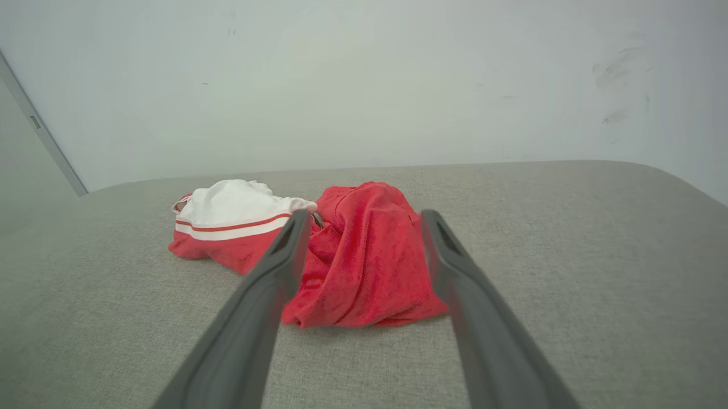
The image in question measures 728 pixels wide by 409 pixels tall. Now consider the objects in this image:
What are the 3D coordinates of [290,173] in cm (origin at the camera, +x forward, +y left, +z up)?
(49.8, 12.8, 4.9)

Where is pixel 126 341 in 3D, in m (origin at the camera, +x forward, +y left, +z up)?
(0.224, 0.199, -0.119)

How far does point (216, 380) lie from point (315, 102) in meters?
0.615

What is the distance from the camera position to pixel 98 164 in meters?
0.817

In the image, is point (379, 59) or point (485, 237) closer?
point (485, 237)

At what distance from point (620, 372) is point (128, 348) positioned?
36.1cm

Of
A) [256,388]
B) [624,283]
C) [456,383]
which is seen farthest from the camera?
[624,283]

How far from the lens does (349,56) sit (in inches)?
21.81

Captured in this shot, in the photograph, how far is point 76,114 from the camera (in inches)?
29.05

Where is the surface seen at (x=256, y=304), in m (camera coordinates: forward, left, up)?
(0.070, 0.027, -0.026)

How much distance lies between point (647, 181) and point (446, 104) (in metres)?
0.344

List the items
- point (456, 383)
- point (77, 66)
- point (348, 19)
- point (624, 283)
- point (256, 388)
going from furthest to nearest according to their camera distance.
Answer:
point (77, 66)
point (348, 19)
point (624, 283)
point (456, 383)
point (256, 388)

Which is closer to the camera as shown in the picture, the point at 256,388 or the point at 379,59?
the point at 256,388

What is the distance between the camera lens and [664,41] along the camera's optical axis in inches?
17.67

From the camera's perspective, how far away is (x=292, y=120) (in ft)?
2.095

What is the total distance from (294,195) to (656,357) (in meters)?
0.392

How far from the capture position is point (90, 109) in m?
0.721

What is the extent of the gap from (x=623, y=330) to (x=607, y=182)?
9.62 inches

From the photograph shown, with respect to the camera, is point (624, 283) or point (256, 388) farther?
point (624, 283)

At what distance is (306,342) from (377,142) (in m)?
0.492

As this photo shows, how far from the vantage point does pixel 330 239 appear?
0.745 ft

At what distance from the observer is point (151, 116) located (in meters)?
0.700

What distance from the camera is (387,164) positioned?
25.67 inches
